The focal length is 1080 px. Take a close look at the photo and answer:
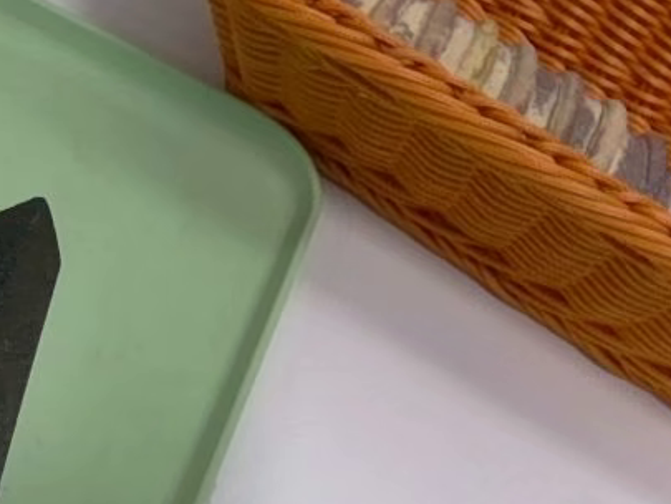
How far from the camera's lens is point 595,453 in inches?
14.04

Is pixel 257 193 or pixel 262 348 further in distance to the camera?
pixel 257 193

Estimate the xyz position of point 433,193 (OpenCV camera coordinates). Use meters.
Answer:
(0.032, -0.019, 0.353)

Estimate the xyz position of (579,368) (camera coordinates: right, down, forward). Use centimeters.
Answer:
(8.6, 4.1, 37.6)

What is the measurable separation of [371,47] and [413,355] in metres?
0.107

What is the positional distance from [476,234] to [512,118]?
2.83 inches

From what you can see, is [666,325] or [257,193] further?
[257,193]

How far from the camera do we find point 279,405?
12.71 inches

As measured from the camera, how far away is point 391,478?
1.058 ft

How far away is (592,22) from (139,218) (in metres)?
0.220

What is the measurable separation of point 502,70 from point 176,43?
118mm

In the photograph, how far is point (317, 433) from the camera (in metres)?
0.322

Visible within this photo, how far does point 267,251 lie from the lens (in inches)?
13.82

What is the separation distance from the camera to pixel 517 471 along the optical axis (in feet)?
1.120

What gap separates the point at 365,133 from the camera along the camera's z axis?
1.129 ft

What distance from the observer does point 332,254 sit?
14.35 inches

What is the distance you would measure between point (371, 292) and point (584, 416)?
0.277 ft

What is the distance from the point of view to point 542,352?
375 millimetres

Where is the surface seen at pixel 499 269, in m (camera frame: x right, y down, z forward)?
(0.057, 0.006, 0.369)

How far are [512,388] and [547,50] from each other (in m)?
0.167
